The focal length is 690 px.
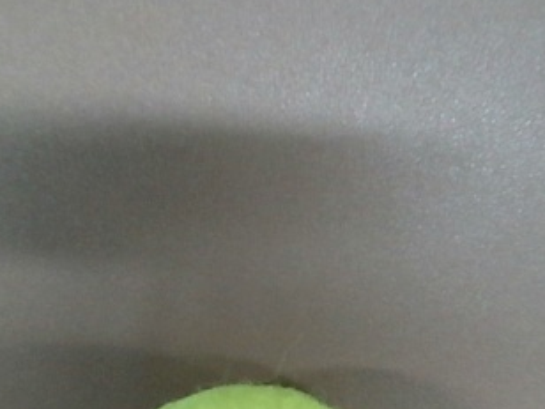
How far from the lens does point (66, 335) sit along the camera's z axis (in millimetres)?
170

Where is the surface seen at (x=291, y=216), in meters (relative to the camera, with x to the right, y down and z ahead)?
(0.005, 0.003, 0.166)

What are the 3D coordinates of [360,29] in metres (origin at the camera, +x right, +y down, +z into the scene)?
(0.020, -0.040, 0.163)

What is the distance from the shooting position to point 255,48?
16.4cm

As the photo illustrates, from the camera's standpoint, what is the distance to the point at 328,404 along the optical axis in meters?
0.169

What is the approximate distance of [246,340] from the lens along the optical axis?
0.552ft

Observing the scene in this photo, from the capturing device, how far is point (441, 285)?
0.165 m

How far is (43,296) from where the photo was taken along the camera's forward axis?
0.170 meters

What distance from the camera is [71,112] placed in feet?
0.547

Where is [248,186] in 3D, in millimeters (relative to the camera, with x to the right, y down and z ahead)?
(-6, -4, 166)

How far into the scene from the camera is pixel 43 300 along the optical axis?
0.170 m

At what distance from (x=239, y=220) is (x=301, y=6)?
5.2 cm

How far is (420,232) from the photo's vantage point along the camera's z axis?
0.540ft

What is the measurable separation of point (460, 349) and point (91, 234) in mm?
95

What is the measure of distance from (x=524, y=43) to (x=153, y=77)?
87 millimetres

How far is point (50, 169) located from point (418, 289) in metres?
0.093

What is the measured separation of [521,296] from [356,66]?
69 millimetres

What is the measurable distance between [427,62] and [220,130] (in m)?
0.051
